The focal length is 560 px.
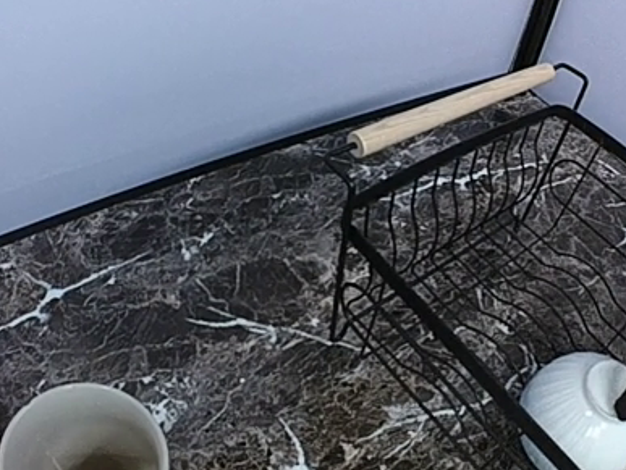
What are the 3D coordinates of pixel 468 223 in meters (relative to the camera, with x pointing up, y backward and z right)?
(0.012, -0.603, 0.173)

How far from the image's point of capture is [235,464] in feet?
1.298

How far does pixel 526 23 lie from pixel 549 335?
1.885ft

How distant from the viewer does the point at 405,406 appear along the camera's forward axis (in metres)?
0.446

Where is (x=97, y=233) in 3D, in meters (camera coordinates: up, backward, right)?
(0.001, -0.535, -0.218)

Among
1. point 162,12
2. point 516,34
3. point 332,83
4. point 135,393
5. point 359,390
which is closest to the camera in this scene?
point 135,393

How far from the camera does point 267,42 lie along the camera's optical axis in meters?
0.580

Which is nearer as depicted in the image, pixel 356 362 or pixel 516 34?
pixel 356 362

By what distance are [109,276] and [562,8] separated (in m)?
0.790

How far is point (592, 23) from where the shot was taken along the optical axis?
762 millimetres

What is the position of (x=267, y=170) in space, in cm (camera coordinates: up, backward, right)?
(7.3, -62.7, -5.1)

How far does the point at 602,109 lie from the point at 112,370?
0.803m

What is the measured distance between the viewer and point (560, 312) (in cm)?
53.1

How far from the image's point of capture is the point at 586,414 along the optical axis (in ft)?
1.178

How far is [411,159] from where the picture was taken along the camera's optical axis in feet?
2.203

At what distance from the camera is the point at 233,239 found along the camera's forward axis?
549 millimetres

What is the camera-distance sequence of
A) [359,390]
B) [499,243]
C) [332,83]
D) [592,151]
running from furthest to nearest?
[592,151] > [332,83] > [499,243] > [359,390]

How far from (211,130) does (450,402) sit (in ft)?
1.289

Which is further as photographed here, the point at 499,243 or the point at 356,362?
the point at 499,243

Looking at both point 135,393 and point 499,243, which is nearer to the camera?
point 135,393

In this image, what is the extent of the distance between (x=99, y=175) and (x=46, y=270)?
12.7cm

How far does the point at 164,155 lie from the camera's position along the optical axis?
0.607 meters

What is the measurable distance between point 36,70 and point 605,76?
0.798 m
